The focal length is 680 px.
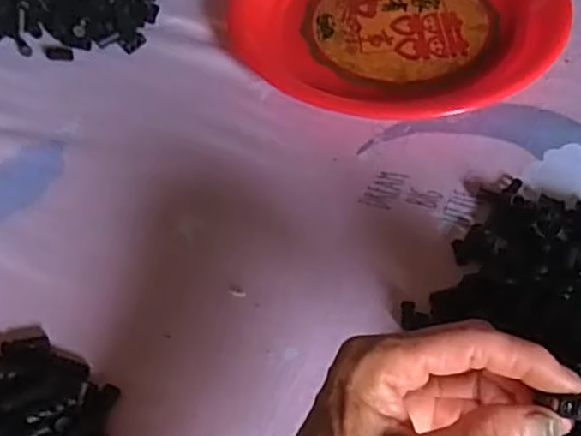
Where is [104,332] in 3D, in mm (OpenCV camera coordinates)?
(-107, 67, 405)

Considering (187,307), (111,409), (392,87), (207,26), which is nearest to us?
(111,409)

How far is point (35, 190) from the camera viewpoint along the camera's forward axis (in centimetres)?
48.5

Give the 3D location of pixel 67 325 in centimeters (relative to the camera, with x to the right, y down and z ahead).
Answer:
(-13.0, 6.4, 41.1)

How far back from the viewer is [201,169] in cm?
47.8

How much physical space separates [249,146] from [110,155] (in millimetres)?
97

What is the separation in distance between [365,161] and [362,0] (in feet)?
0.585

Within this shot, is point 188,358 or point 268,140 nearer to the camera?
point 188,358

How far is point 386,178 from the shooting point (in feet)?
1.504

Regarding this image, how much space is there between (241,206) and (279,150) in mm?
55

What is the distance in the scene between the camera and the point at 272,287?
413mm

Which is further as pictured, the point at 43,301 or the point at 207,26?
the point at 207,26

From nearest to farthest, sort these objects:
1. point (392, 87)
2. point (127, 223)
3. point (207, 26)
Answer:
1. point (127, 223)
2. point (392, 87)
3. point (207, 26)

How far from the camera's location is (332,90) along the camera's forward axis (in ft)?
1.699

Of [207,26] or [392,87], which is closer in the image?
[392,87]

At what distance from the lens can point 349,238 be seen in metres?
0.431

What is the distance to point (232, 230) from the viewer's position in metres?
0.444

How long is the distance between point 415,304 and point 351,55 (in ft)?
0.761

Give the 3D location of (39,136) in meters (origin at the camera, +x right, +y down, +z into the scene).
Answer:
(-0.178, -0.057, 0.520)

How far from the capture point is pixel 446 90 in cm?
50.4

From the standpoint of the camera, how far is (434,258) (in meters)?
0.410

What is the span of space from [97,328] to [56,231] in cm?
8.4

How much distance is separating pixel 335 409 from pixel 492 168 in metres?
0.264
